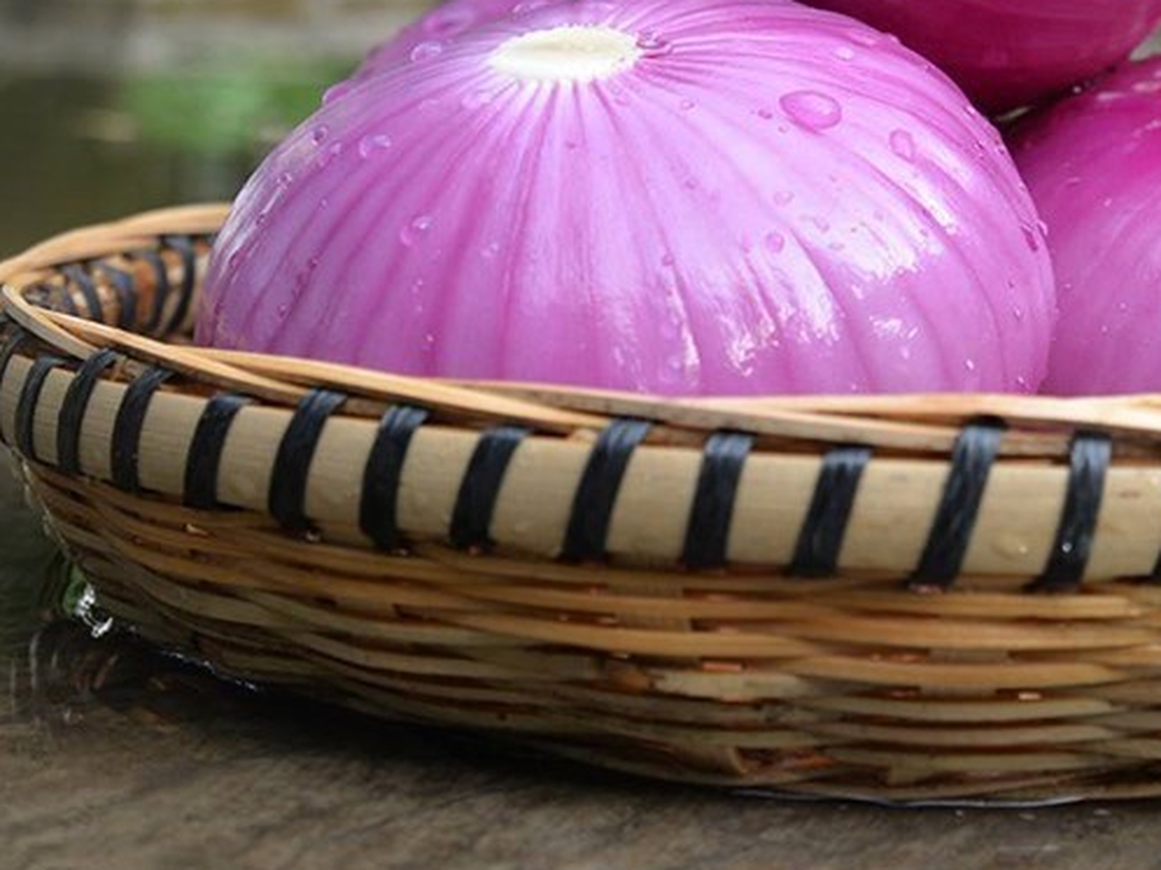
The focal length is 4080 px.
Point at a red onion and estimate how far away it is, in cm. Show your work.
Location: (646, 211)
Opposite edges: (234, 211), (1031, 211)
Size in pixels = 1031 - 234 = 797 px
Physical size ≈ 8.7 cm
Distance = focal length * physical size / size in pixels = 4080 * 8.7 / 797 = 44.5 cm
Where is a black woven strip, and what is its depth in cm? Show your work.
Location: (959, 504)
Opposite edges: (931, 586), (987, 421)
Size in pixels = sqrt((987 - 931)^2 + (586 - 421)^2) = 174 px
Physical size ≈ 1.8 cm
Distance = focal length * physical size / size in pixels = 4080 * 1.8 / 174 = 42.2 cm
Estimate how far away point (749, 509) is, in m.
0.415
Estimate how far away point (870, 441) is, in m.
0.418
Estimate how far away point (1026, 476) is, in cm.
41.8
